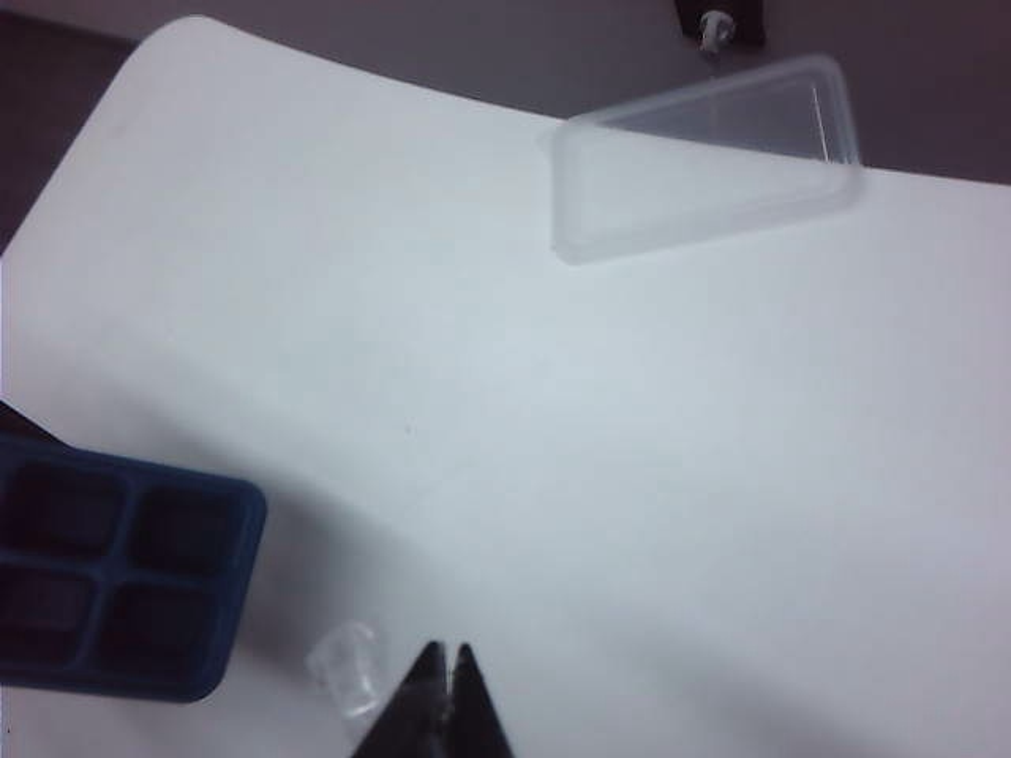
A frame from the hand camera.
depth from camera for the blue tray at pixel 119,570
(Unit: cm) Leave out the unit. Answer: 22.6
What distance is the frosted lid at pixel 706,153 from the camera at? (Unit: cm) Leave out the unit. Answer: 29.8
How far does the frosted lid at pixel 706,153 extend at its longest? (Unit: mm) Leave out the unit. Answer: 122
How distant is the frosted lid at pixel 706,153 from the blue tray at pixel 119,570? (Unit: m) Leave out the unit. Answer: 0.264
